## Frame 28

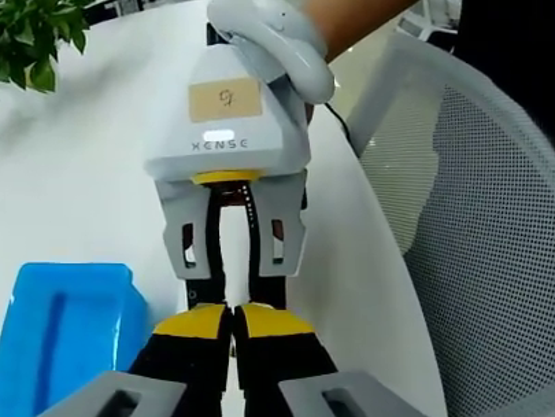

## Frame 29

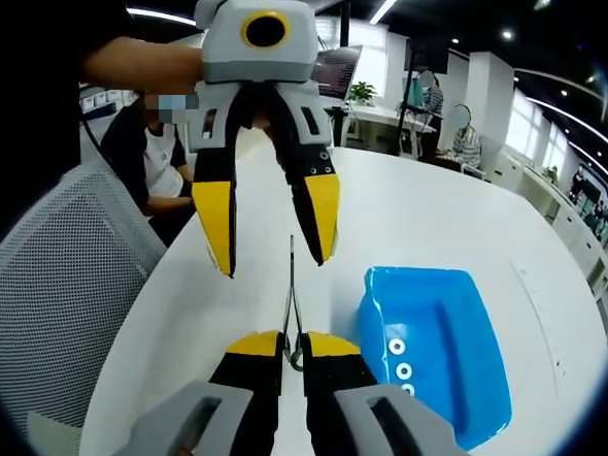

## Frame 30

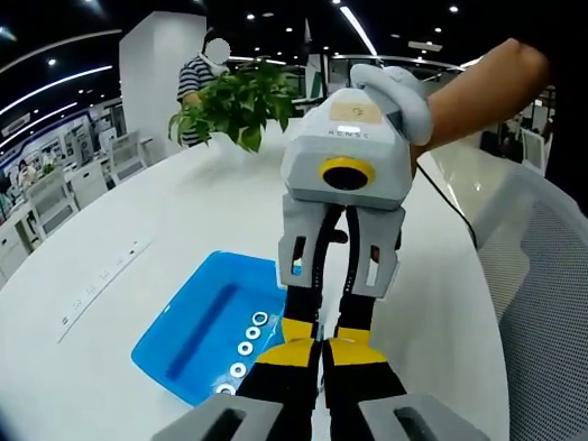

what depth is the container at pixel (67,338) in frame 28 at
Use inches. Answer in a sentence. Relative to the camera, the container at pixel (67,338) in frame 28 sits at a depth of 7.7 in.
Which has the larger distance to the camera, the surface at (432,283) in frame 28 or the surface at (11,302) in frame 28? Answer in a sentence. Checking the surface at (432,283) in frame 28 against the surface at (11,302) in frame 28, the farther from the camera turns out to be the surface at (432,283) in frame 28.
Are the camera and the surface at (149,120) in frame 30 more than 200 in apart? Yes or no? No
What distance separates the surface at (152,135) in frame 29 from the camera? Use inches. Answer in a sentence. The picture puts the surface at (152,135) in frame 29 at a depth of 21.8 in.
